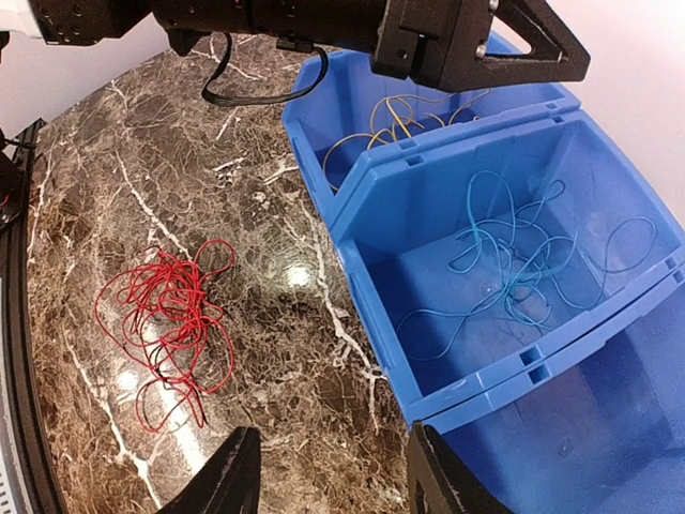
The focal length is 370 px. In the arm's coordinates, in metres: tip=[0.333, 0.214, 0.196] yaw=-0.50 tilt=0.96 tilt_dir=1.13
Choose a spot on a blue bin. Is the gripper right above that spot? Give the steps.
Blue bin: pixel (398, 213)
Spot straight below the gripper: (354, 446)
Offset right in the image ≈ 0.039 m
Offset up in the image ≈ 0.162 m
Image right, in the arm's axes = (cos(yaw), sin(yaw)) = (cos(-0.50), sin(-0.50)) = (0.878, -0.479)
Image up, in the arm's axes = (-sin(yaw), cos(yaw)) = (0.479, 0.878)
Move = offset right · image right + offset up · image up = 0.039 · (0.878, -0.479) + 0.162 · (0.479, 0.878) = (0.112, 0.124) m
Goal = tip + move = (0.333, 0.214) + (0.112, 0.124) = (0.445, 0.338) m
Distance to move = √(0.112² + 0.124²) = 0.167 m
Lined up (within 0.02 m)? 0.167 ≥ 0.02, so no
